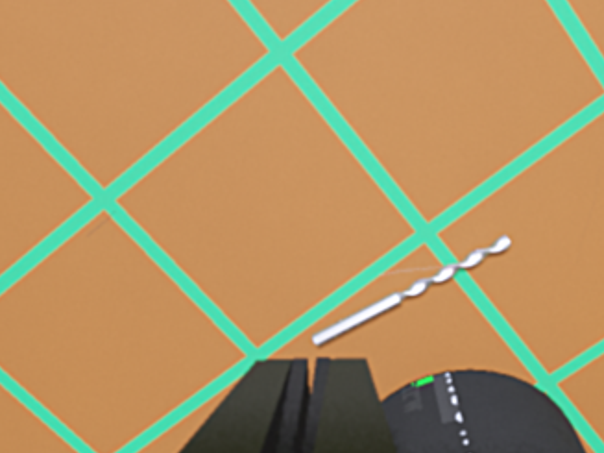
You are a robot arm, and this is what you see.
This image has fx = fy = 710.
Could you estimate how far the surface at 113,200 is from the camera? (in cm) Answer in JSON. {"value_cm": 17.7}
What's the camera depth reading for the surface at 108,391? (in cm) Answer in JSON. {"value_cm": 19.6}
Looking at this photo, what's the depth of the surface at 6,402? (in cm) Answer in JSON. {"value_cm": 19.8}
How much distance separates the camera from the surface at 204,392? (in cm) Answer in JSON. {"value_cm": 19.4}
